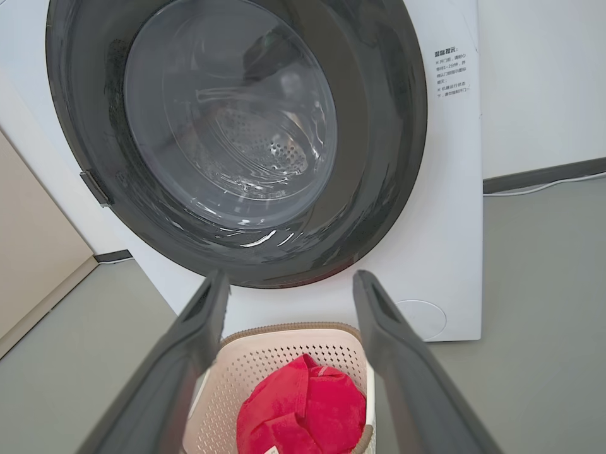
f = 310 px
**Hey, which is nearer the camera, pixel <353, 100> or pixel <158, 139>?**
Pixel <353, 100>

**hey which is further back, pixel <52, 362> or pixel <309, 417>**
Pixel <52, 362>

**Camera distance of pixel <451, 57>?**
Roughly 36.3 cm

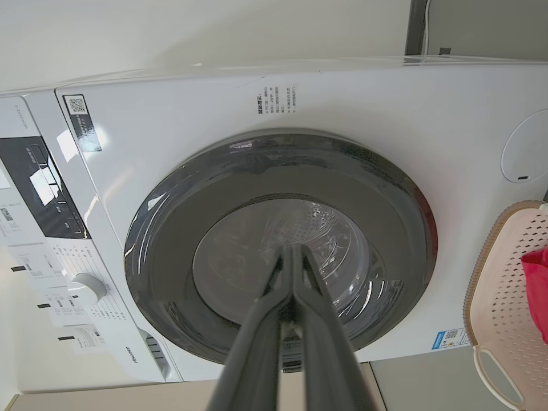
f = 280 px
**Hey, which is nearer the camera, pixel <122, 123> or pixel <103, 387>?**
Pixel <122, 123>

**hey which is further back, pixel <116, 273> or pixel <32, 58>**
Pixel <32, 58>

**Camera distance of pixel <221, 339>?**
Roughly 55.1 cm

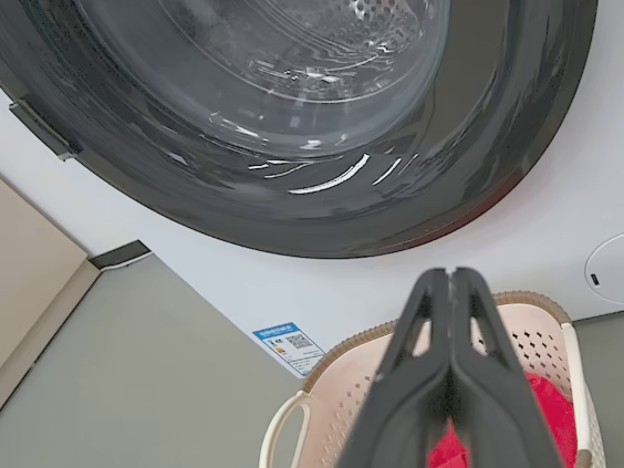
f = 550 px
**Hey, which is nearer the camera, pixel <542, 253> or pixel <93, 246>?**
Pixel <542, 253>

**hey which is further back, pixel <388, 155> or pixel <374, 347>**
Pixel <374, 347>

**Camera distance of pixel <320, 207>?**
Roughly 52.5 cm

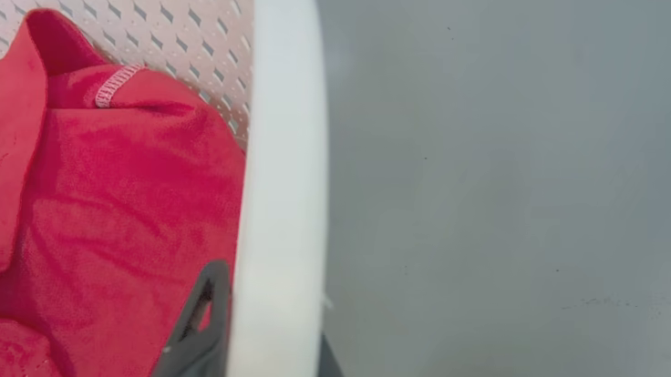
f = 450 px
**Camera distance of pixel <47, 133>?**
Roughly 15.3 cm

